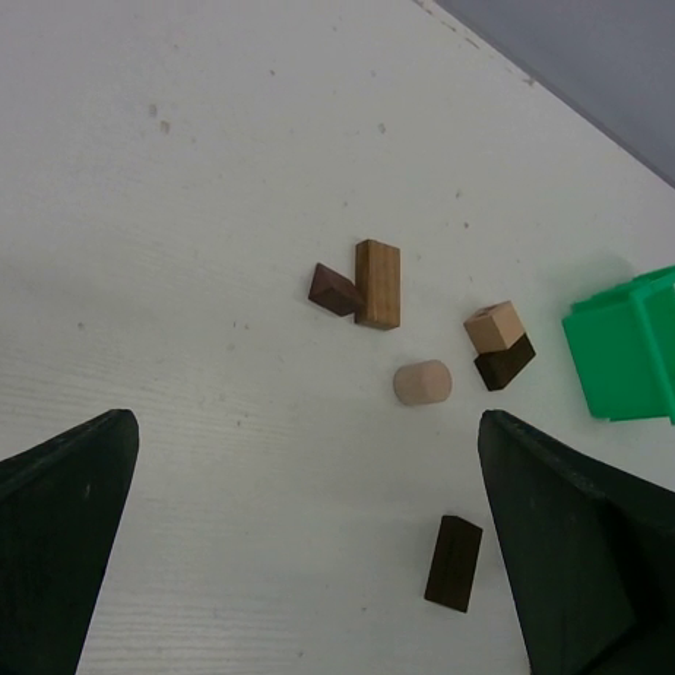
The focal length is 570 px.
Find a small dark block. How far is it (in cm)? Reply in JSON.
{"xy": [332, 287], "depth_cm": 36.3}
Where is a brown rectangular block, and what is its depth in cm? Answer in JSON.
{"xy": [379, 282], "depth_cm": 39.3}
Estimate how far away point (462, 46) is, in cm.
52.8
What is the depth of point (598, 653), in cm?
8.2
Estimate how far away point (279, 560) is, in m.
0.330
